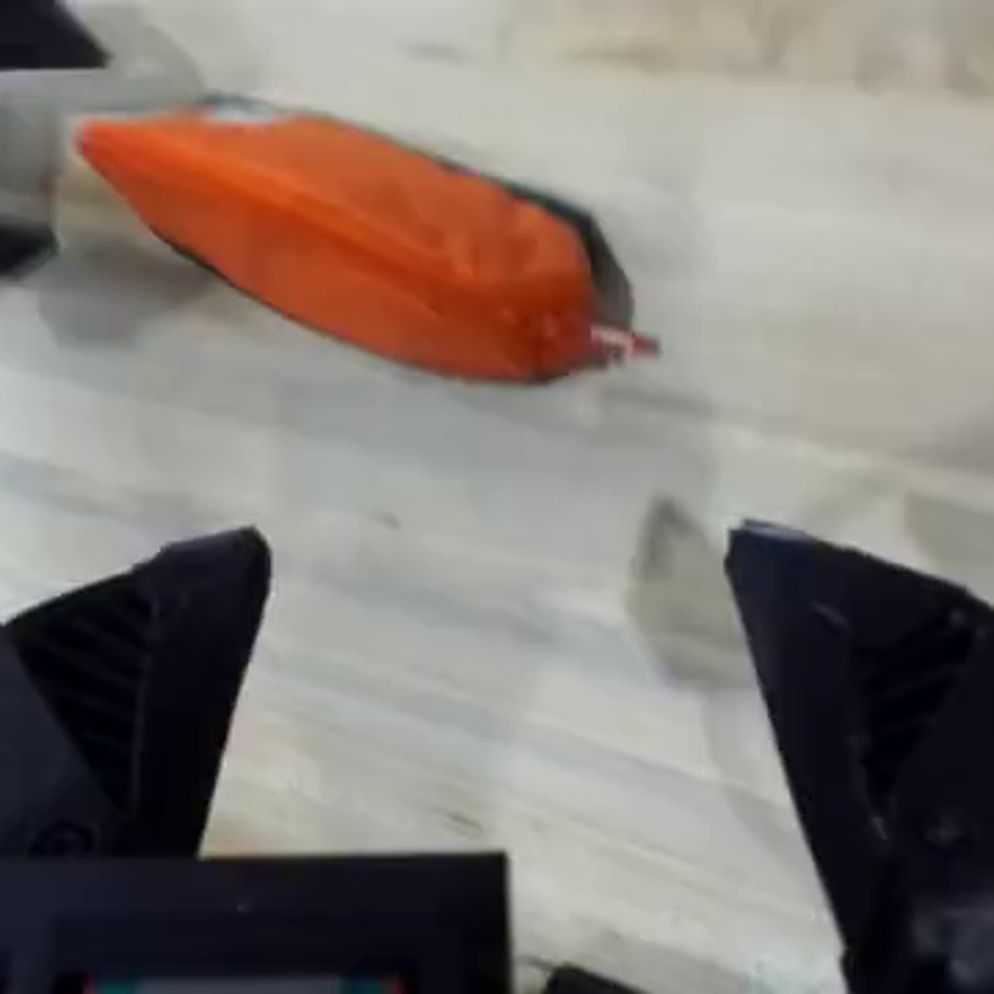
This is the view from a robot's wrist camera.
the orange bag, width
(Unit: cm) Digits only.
8.0

